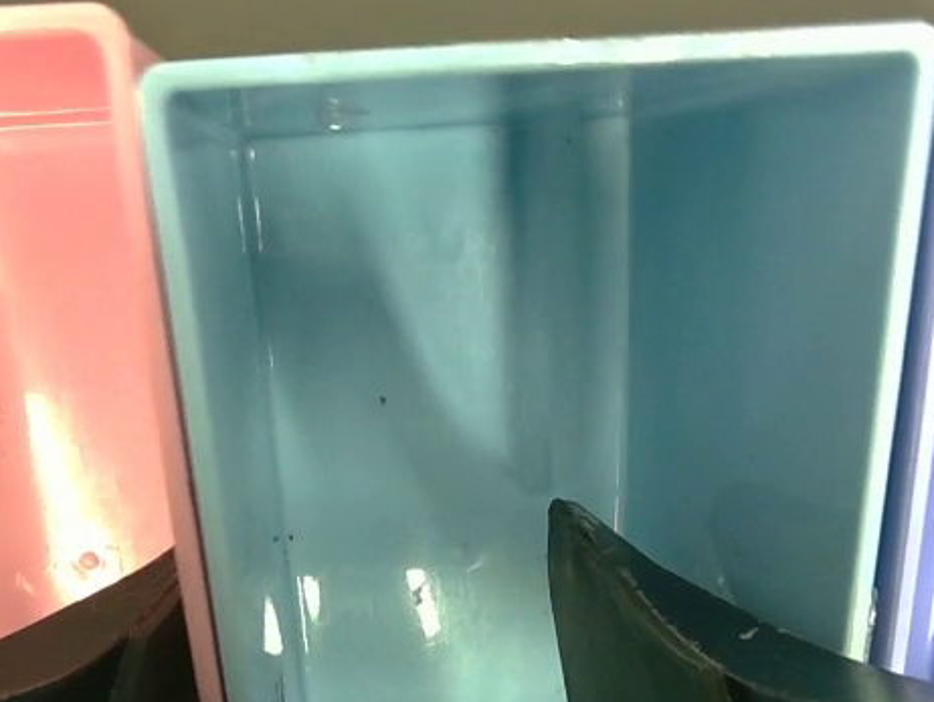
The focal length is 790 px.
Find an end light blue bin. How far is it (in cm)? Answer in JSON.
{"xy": [482, 282], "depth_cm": 13.9}
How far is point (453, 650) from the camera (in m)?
0.16
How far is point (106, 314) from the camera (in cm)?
13.6
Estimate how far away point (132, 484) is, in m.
0.14
